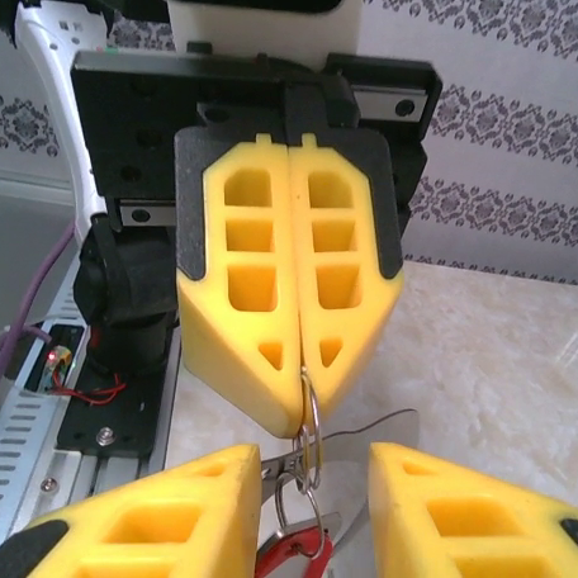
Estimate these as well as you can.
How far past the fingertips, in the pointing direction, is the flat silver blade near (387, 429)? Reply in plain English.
Ignoring sideways offset, the flat silver blade near (387, 429) is ahead of the fingertips along the gripper's pointing direction by 11.4 inches.
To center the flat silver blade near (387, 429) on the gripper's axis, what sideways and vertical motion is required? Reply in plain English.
To line the gripper up with the flat silver blade near (387, 429) in its own frame, it should move 2.7 inches to the right and 10.1 inches down.
